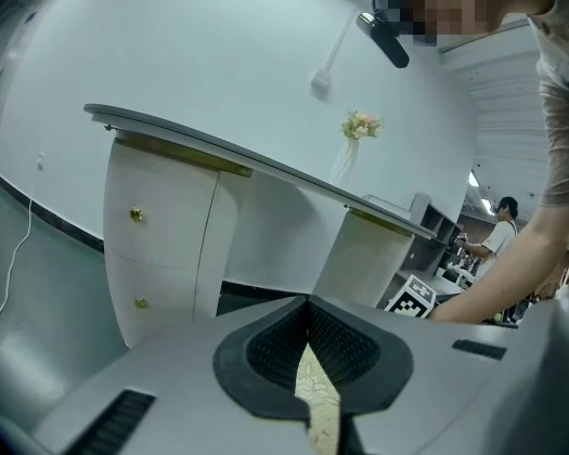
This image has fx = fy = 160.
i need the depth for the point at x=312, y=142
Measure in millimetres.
787 millimetres
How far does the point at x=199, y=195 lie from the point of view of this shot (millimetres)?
312 millimetres
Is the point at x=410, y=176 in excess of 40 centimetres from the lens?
Yes
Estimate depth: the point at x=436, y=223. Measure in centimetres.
104.1 centimetres
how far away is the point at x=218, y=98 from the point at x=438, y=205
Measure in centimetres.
187.1 centimetres
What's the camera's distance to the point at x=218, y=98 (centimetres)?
63.7 centimetres
